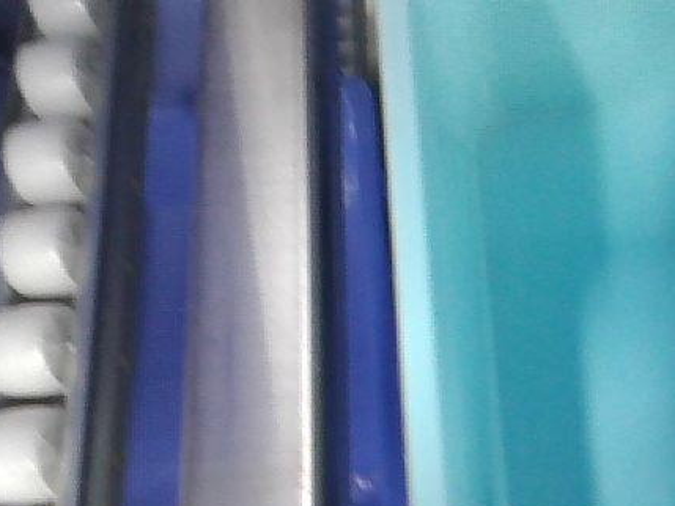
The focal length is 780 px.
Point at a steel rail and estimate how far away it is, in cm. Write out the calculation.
Location: (246, 315)
Opposite edges: (192, 334), (312, 340)
Span in pixels = √((312 − 192)² + (340 − 334)²) = 120 px
True span ≈ 3.4 cm
Depth = focal length × true span ÷ span in pixels = 780 × 3.4 ÷ 120 = 22.1 cm
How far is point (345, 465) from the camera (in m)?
0.233
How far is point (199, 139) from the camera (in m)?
0.245
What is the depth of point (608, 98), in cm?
21.1
